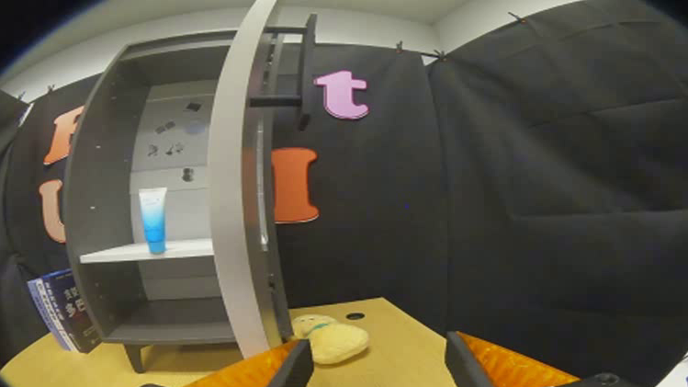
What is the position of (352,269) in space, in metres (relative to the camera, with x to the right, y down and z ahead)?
(0.030, 0.344, 1.153)

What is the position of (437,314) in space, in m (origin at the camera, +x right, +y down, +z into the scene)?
(0.428, 0.631, 1.226)

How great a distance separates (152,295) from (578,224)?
132.1 centimetres

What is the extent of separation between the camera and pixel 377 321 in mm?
788

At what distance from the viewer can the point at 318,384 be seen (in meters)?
0.457

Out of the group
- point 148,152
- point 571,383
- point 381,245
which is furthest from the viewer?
point 381,245

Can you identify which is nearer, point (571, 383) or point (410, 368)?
point (571, 383)

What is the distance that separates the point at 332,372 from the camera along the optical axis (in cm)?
50.1

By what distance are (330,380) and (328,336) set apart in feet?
0.413

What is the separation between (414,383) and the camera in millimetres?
441

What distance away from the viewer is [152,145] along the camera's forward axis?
29.02 inches

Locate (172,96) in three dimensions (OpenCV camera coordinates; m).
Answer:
(-0.528, -0.365, 0.775)

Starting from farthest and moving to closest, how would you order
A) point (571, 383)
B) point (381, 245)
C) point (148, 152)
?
point (381, 245) > point (148, 152) > point (571, 383)

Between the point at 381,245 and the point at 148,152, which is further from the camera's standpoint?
the point at 381,245

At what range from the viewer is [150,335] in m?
0.452

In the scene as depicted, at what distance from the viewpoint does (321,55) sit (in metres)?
1.227

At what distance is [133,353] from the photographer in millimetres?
438

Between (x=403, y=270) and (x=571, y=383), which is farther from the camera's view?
(x=403, y=270)

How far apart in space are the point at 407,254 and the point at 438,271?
18.8 cm

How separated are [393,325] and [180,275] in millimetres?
626

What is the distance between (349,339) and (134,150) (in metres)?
0.824

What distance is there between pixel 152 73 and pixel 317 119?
0.682m

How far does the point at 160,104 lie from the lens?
75.9cm
